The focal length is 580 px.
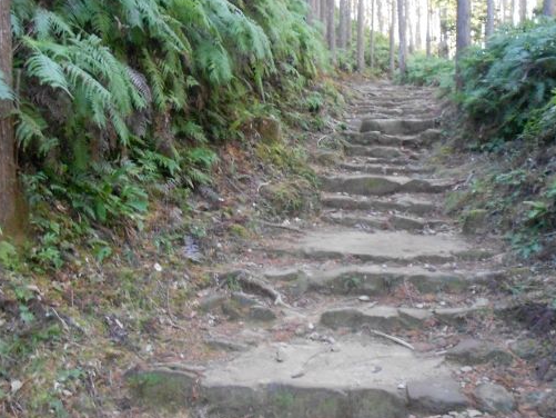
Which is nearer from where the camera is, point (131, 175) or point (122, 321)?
point (122, 321)

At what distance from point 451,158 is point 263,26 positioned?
331 centimetres

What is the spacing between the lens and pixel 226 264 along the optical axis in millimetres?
5496

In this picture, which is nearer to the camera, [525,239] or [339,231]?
[525,239]

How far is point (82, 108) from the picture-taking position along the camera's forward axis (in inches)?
164

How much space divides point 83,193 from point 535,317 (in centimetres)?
359

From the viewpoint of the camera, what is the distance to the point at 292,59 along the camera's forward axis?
30.9ft

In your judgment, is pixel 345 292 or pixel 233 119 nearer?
pixel 345 292

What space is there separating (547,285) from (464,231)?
6.02ft

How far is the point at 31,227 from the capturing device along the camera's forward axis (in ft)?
13.7

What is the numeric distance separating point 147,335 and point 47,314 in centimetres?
76

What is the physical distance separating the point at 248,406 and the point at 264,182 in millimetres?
3501

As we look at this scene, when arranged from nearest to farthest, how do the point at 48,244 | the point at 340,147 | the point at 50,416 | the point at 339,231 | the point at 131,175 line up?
1. the point at 50,416
2. the point at 48,244
3. the point at 131,175
4. the point at 339,231
5. the point at 340,147

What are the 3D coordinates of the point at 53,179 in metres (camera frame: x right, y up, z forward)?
(-1.68, 0.23, 4.47)

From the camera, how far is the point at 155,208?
539 centimetres

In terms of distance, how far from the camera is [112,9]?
199 inches

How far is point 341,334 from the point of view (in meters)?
4.65

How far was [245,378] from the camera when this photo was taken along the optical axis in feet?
12.9

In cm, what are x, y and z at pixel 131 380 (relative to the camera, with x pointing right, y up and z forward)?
(-95, -111, 388)

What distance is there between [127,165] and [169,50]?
46.0 inches

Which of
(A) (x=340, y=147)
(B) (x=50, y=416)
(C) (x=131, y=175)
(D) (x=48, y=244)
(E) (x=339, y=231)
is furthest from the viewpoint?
(A) (x=340, y=147)

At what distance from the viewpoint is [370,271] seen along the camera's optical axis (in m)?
5.34

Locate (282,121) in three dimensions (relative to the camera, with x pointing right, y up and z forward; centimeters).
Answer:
(7, 129, 847)
